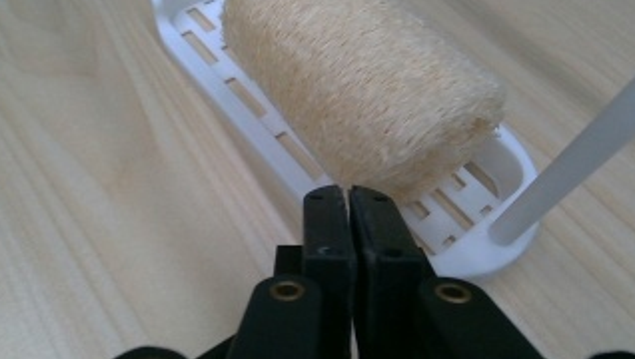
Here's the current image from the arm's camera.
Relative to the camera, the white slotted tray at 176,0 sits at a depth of 17.5cm.
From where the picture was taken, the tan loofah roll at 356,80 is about 11.4cm away.
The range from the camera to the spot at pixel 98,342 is 11.4cm.
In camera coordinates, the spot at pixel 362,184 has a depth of 10.0cm.
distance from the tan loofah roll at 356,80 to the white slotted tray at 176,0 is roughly 10.2cm
